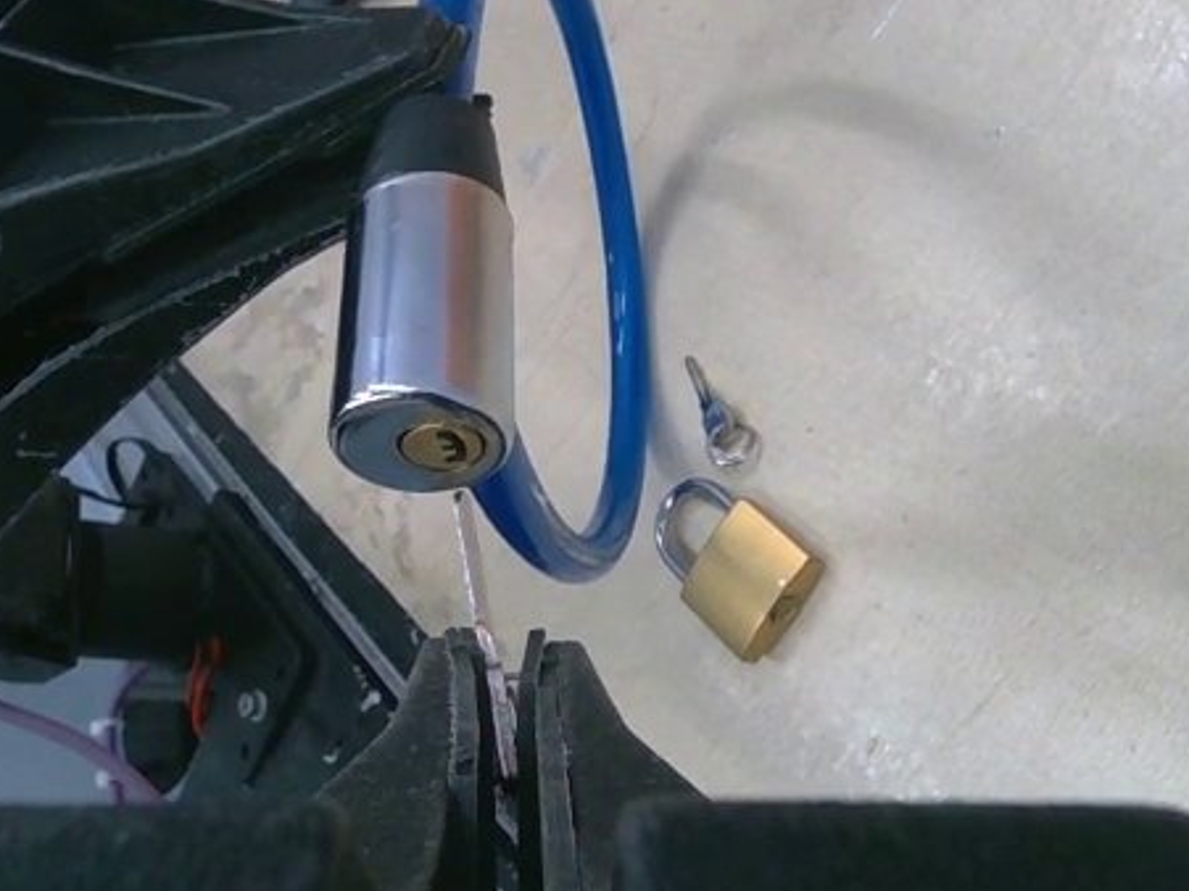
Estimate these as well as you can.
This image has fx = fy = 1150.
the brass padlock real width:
4 centimeters.
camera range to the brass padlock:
33 centimeters.
